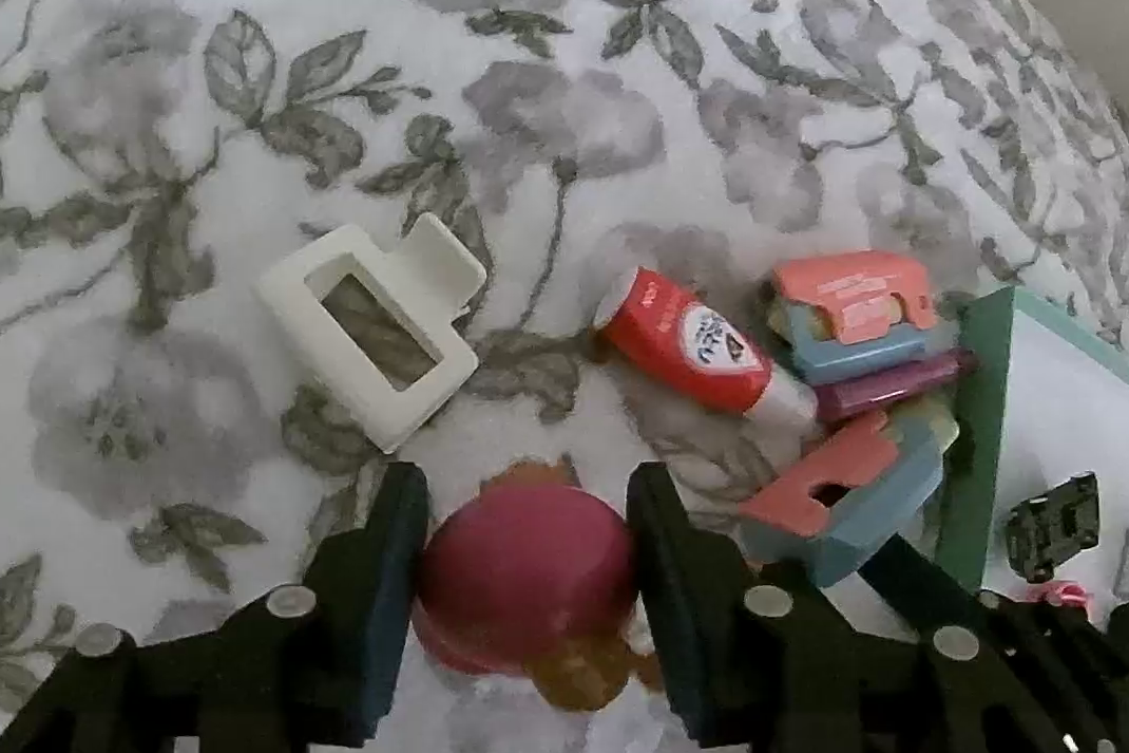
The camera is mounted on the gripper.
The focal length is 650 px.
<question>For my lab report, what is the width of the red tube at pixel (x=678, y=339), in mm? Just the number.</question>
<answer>25</answer>
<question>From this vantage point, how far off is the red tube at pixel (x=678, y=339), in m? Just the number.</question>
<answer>0.18</answer>
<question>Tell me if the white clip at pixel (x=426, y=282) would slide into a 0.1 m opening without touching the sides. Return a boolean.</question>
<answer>True</answer>
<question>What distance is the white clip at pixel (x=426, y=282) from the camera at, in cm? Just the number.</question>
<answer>16</answer>
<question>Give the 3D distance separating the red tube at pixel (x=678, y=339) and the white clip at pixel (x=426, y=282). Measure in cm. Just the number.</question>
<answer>7</answer>
